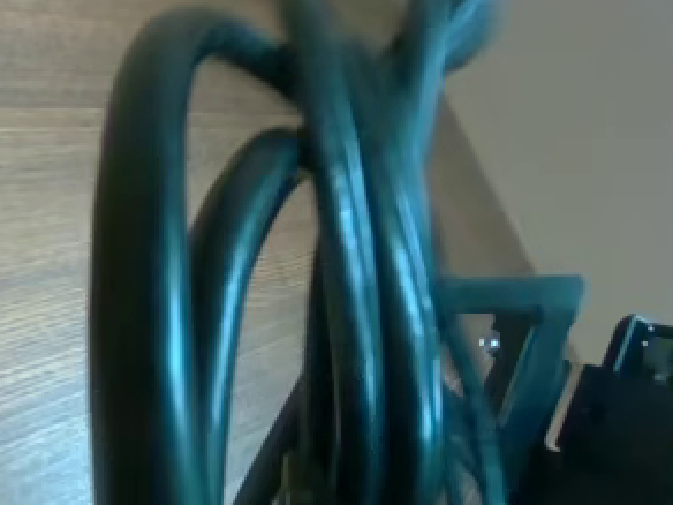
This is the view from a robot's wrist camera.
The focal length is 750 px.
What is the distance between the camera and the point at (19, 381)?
33.0 centimeters

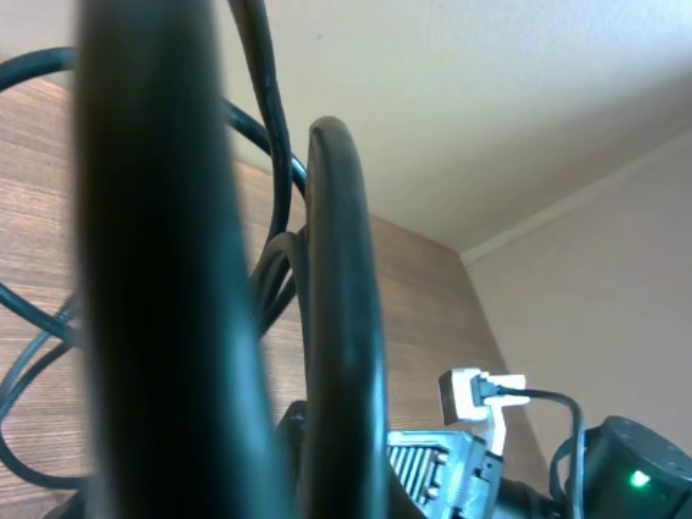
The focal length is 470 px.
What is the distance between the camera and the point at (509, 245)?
103.7 centimeters

